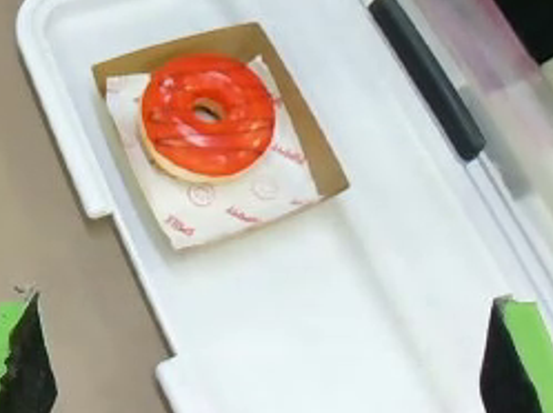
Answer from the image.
How far away does the white plastic tray seen at (x=325, y=334) sit from the point where this was shot in millimeters?

About 494 millimetres

How much jaw opening does the red-glazed donut seen at (x=207, y=112) require in millimeters?

About 88 millimetres

Please tell me the depth of the red-glazed donut seen at (x=207, y=112) as seen from the camera. (Unit: millimeters)

About 531 millimetres

What distance is there between the red-glazed donut seen at (x=207, y=112) and the white plastic tray seen at (x=325, y=334) in millimeters?

About 164 millimetres

